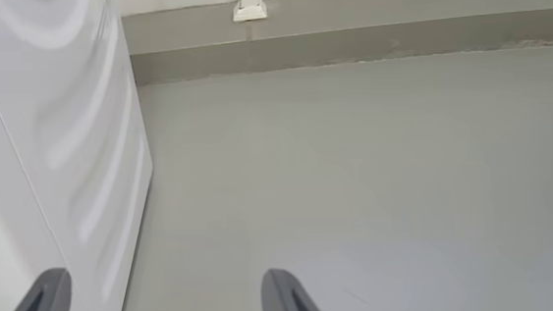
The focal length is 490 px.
Q1. How much further away from here is the point at x=208, y=130 than the point at x=71, y=256?
A1. Estimated 472 mm.

Q2. Quick one: depth of the point at x=158, y=256?
A2. Close to 620 mm.

Q3. the point at x=176, y=194 or the point at x=306, y=133 nearer to camera
A3. The point at x=176, y=194 is in front.

